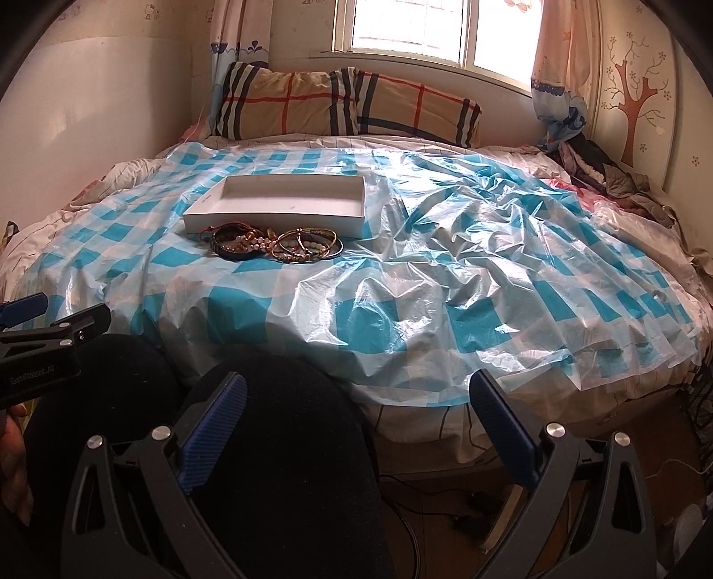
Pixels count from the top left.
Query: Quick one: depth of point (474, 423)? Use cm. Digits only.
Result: 19.0
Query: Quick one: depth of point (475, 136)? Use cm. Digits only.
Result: 105.8
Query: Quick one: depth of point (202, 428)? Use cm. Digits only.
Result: 7.0
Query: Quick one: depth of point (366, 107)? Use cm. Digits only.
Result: 97.6
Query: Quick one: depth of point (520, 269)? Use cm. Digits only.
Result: 26.8
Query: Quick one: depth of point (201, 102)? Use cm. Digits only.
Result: 99.5
